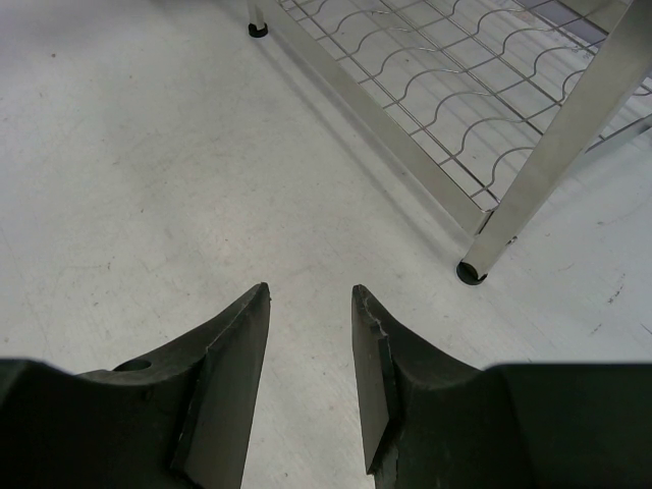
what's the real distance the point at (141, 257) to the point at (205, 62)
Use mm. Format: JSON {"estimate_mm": 254}
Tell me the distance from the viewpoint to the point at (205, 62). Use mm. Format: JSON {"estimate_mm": 456}
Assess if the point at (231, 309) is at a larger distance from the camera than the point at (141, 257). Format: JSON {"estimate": false}
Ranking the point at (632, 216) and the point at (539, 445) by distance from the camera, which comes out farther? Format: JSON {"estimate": "point at (632, 216)"}
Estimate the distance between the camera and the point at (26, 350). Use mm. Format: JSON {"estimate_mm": 294}
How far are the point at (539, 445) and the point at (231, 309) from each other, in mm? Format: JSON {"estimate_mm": 98}
